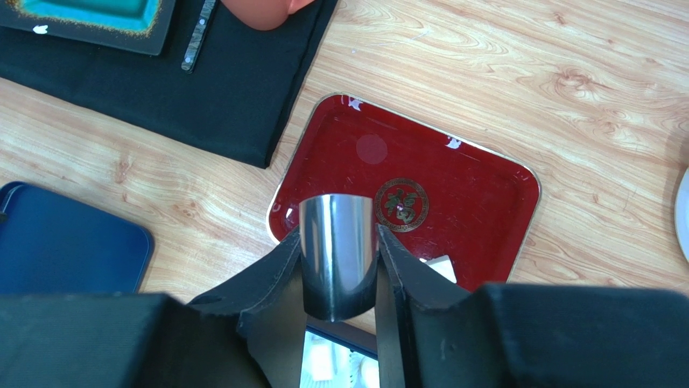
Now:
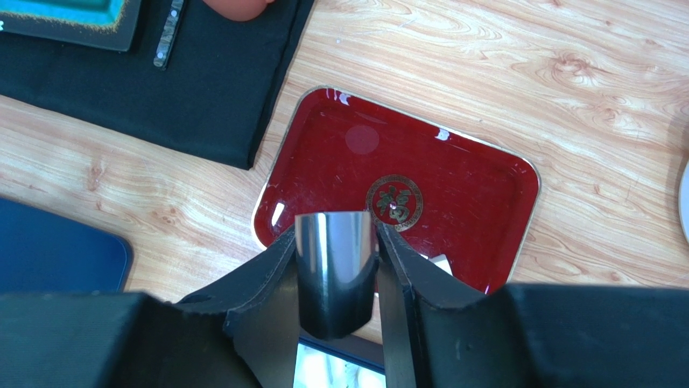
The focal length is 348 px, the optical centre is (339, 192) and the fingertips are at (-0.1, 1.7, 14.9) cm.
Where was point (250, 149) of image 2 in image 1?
[268, 148]
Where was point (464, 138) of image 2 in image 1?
[470, 145]
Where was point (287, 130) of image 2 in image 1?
[302, 133]
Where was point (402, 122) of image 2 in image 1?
[412, 128]
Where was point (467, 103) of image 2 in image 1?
[473, 112]
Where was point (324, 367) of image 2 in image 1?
[330, 357]
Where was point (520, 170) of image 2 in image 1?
[521, 177]
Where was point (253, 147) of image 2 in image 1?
[271, 147]
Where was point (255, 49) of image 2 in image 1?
[276, 57]
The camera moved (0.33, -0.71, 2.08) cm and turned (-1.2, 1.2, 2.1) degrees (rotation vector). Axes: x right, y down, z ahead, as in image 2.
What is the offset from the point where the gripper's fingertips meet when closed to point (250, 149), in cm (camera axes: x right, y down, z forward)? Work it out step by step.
Match in image 1: (268, 148)
Lens distortion: small
Without the rotation = (268, 148) rotated by (1.2, -1.2, -2.1) degrees = (258, 143)
Disparity in x = 258 - 250 = 8 px, too small to triangulate
Depth: about 33.6 cm
Right of the camera = (x - centre x) * depth / focal length = (250 - 339) * 33.6 / 348 = -8.6 cm
Down from the camera = (y - centre y) * depth / focal length = (149 - 192) * 33.6 / 348 = -4.2 cm
Offset = (right, down, depth) - fingertips = (-8.6, -4.2, 33.6) - (-0.1, 1.7, 14.9) = (-8.5, -5.9, 18.7) cm
Would closing now pinch that exact spot? no
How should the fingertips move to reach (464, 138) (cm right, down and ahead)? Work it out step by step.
Match in image 1: (470, 145)
Lens distortion: small
Without the rotation = (470, 145) rotated by (1.2, -1.2, -2.1) degrees = (460, 133)
Disparity in y = 133 - 138 = -5 px, too small to triangulate
Depth: about 32.2 cm
Right of the camera = (x - centre x) * depth / focal length = (464 - 339) * 32.2 / 348 = 11.6 cm
Down from the camera = (y - centre y) * depth / focal length = (138 - 192) * 32.2 / 348 = -5.0 cm
Offset = (right, down, depth) - fingertips = (11.6, -5.0, 32.2) - (-0.1, 1.7, 14.9) = (11.7, -6.7, 17.3) cm
Would closing now pinch that exact spot? no
